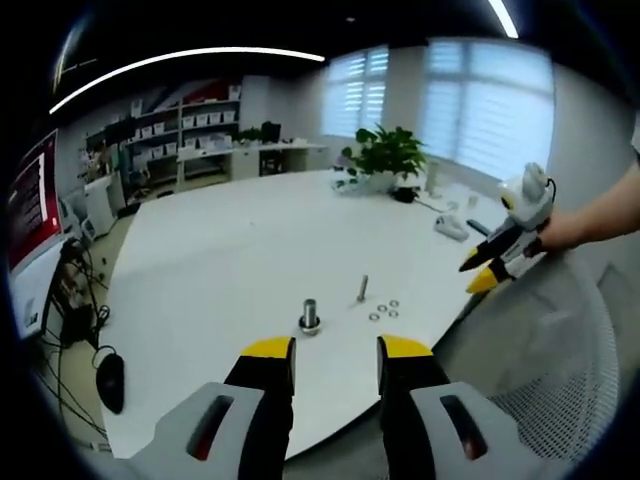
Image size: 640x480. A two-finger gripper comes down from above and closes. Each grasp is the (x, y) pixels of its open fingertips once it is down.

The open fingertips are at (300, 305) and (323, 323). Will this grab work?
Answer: Yes

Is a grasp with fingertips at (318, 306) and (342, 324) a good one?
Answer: No

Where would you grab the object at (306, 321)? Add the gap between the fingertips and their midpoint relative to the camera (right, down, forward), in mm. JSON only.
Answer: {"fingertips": [[297, 315], [322, 316]], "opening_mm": 38, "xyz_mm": [-37, 113, 317]}

